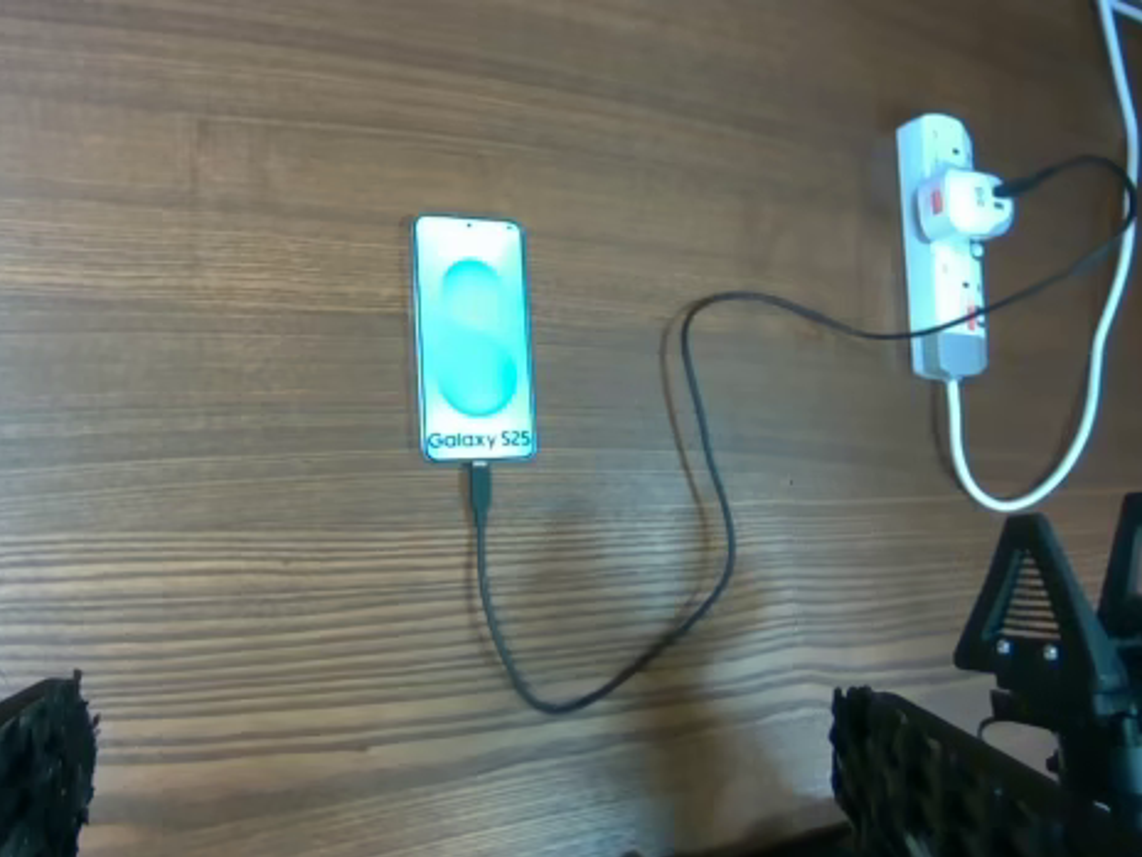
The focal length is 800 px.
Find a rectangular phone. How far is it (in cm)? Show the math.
Pixel: (468, 257)
Endpoints: (465, 218), (479, 459)
Size in pixels = √((479 - 465)² + (459 - 218)²) = 241 px
Physical size ≈ 14.4 cm
Depth = focal length · physical size / size in pixels = 800 · 14.4 / 241 = 47.8 cm
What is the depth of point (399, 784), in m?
0.440
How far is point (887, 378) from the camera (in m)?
0.608
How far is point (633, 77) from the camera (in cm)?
54.3
